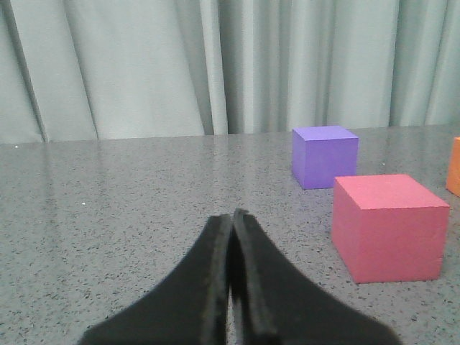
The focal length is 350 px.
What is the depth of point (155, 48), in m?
0.606
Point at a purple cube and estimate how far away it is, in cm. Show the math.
Location: (323, 155)
Opposite edges: (292, 157), (356, 157)
Size in the image = 356 − 292 = 64 px
Actual size ≈ 7.8 cm
Distance = focal length × actual size / size in the image = 350 × 7.8 / 64 = 42.7 cm
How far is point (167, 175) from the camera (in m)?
0.471
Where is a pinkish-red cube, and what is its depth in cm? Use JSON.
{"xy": [388, 226], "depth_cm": 23.7}
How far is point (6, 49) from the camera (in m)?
0.587
